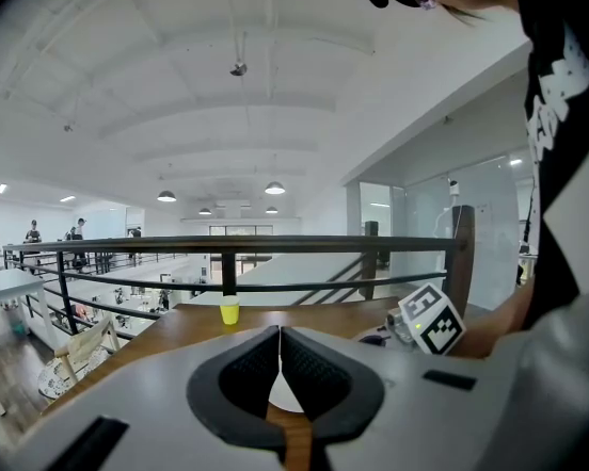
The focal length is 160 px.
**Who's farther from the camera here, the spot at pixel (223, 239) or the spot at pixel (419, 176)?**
the spot at pixel (419, 176)

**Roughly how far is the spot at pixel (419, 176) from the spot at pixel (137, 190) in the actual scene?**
approx. 7.29 m

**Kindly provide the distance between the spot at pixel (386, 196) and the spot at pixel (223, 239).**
approx. 4.04 m

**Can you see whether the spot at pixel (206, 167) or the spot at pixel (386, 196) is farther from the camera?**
the spot at pixel (206, 167)

